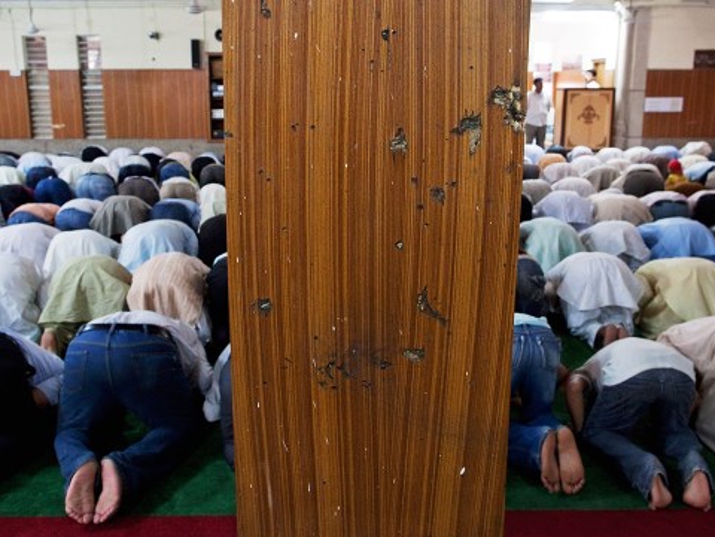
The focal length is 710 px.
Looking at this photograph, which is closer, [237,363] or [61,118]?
[237,363]

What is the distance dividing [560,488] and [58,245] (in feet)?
12.6

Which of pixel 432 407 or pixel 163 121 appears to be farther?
pixel 163 121

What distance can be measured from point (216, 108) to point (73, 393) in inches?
518

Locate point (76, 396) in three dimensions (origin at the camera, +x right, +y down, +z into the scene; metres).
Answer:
(-1.22, 0.55, 3.04)

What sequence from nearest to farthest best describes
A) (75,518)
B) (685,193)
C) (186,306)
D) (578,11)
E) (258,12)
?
(258,12) → (75,518) → (186,306) → (685,193) → (578,11)

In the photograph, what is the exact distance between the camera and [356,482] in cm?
93

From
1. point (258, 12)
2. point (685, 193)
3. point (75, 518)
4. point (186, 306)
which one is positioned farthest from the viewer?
point (685, 193)

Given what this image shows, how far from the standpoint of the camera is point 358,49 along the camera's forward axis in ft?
2.78

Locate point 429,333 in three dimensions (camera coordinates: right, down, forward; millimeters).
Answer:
(90, 81, 897)

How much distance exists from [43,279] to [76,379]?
75.4 inches

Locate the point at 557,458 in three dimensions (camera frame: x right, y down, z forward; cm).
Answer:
(83, 79, 300)

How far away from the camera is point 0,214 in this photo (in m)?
7.00

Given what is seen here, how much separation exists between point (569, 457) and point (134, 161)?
9.18 metres

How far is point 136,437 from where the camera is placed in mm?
3471

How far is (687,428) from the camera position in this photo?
3246 mm

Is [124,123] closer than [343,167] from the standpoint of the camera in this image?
No

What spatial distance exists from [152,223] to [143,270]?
4.29ft

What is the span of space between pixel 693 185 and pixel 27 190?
7505mm

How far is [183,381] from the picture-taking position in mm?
3185

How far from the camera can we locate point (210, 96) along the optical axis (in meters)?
15.3

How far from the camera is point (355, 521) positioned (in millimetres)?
939

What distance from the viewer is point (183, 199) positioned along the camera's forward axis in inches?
296
